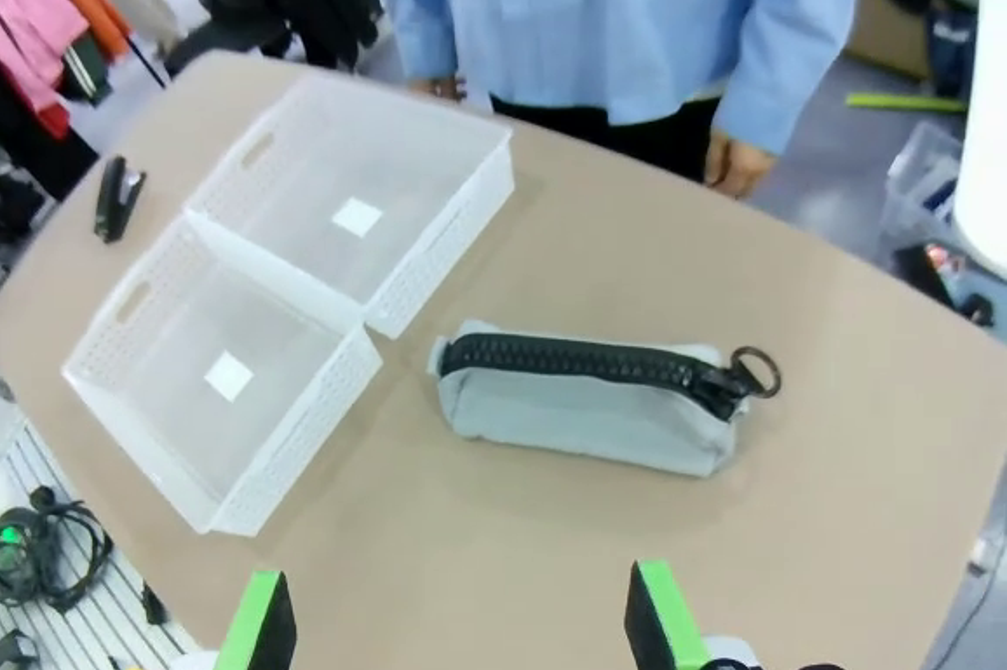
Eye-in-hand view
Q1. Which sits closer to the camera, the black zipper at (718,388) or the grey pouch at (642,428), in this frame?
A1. The black zipper

